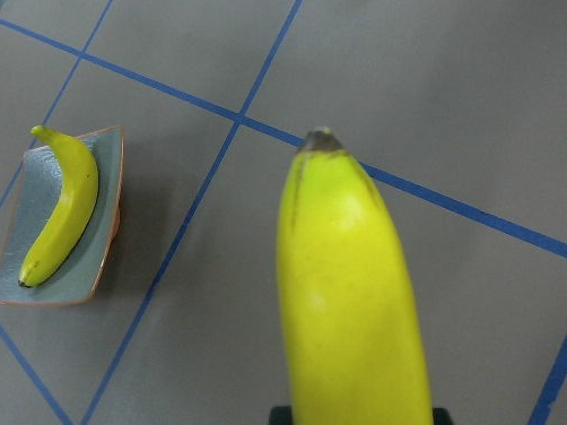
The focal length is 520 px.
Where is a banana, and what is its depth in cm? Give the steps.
Location: (350, 323)
Edges: (279, 288), (407, 272)
Span in pixels = √((407 - 279)² + (288 - 272)²) = 129 px
Actual span ≈ 3.4 cm
Depth = focal length · actual span / span in pixels = 520 · 3.4 / 129 = 13.7 cm
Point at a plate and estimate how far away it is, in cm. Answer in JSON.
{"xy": [73, 283], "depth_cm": 59.7}
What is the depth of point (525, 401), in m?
0.37
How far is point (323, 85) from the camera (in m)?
0.56
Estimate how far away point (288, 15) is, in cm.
63.0
